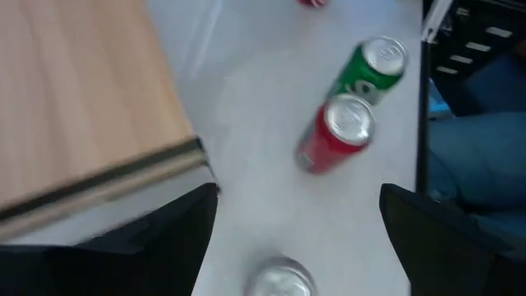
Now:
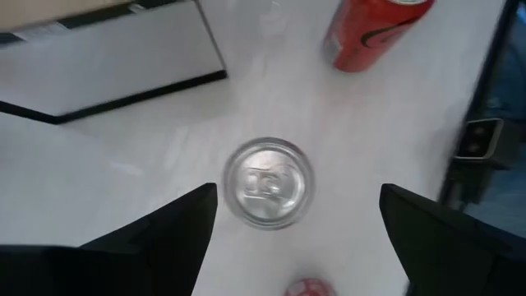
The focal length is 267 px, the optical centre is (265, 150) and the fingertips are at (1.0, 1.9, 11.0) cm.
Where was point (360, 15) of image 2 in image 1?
[322, 145]
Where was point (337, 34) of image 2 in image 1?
[307, 154]
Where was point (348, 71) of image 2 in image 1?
[318, 173]
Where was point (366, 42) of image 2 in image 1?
[329, 161]
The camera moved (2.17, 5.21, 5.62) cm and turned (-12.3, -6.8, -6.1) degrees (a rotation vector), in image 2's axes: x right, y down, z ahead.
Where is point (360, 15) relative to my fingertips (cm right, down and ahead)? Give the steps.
Same point in image 1: (322, 145)
Lens distortion: small
Corrected for the turn = (322, 145) rotated by (12.3, 6.8, 6.1) degrees = (362, 94)
Disparity in y = 94 - 15 = 79 px
Pixels from centre = 94 - 150 = -56 px
Depth = (focal length * move down - pixels from centre * move ahead) / disparity = (267 * 5.21 - (-56) * 5.62) / 79 = (1391.07 - (-314.72)) / 79 = 1705.79 / 79 = 21.6 cm
Right of the camera = (x - centre x) * depth / focal length = (360 - 265) * 21.6 / 267 = 7.7 cm
Down from the camera = (y - centre y) * depth / focal length = (15 - 150) * 21.6 / 267 = -10.9 cm
From the fingertips = (right, down, depth) - fingertips = (7.7, -10.9, 21.6) - (1.0, 1.9, 11.0) = (6.7, -12.8, 10.6) cm
Between the fingers? no
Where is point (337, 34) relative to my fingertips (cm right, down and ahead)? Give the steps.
Same point in image 1: (307, 154)
Lens distortion: small
Corrected for the turn = (307, 154) rotated by (12.3, 6.8, 6.1) degrees = (344, 102)
Disparity in y = 102 - 34 = 68 px
Pixels from centre = 102 - 150 = -48 px
Depth = (focal length * move down - pixels from centre * move ahead) / disparity = (267 * 5.21 - (-48) * 5.62) / 68 = (1391.07 - (-269.76)) / 68 = 1660.83 / 68 = 24.4 cm
Right of the camera = (x - centre x) * depth / focal length = (337 - 265) * 24.4 / 267 = 6.6 cm
Down from the camera = (y - centre y) * depth / focal length = (34 - 150) * 24.4 / 267 = -10.6 cm
From the fingertips = (right, down, depth) - fingertips = (6.6, -10.6, 24.4) - (1.0, 1.9, 11.0) = (5.6, -12.5, 13.4) cm
Between the fingers? no
